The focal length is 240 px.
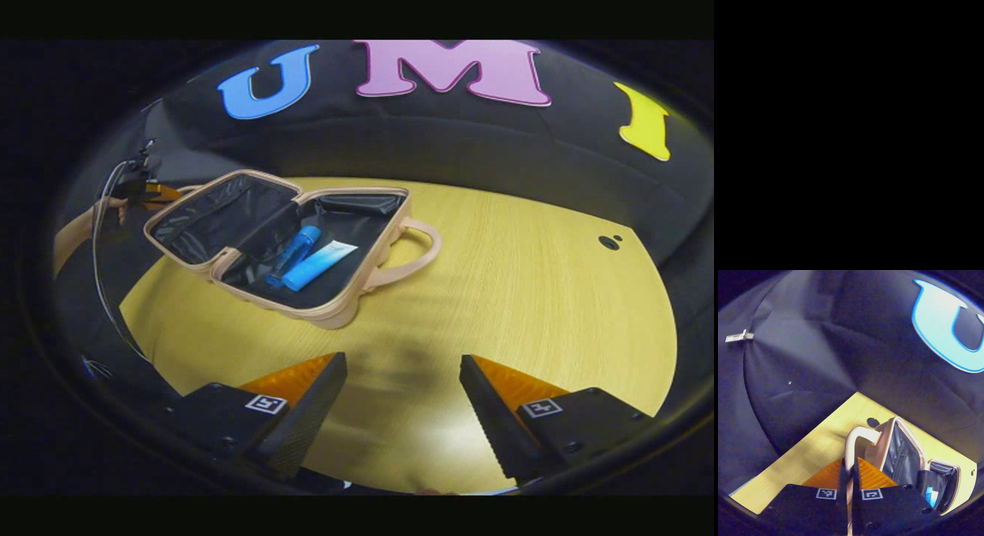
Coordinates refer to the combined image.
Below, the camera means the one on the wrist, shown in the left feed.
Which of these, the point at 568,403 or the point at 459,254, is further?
the point at 459,254

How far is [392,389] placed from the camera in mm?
233

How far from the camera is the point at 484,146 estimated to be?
387mm

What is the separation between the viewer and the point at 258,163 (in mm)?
670

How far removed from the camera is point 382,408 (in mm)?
218

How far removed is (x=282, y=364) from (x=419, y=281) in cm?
23.4

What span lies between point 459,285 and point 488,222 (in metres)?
0.192

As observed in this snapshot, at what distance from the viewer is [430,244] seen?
387 mm

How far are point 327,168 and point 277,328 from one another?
1.698ft

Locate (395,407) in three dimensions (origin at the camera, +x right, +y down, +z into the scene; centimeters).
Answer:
(3.4, 17.3, 21.6)

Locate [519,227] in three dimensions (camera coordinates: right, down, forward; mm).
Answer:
(311, -96, 379)

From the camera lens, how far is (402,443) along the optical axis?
183 millimetres

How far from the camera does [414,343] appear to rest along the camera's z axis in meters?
0.268

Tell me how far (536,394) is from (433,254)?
245 millimetres

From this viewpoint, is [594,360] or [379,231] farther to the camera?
[379,231]

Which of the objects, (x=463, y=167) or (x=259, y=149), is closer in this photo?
(x=463, y=167)

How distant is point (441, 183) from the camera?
530 mm
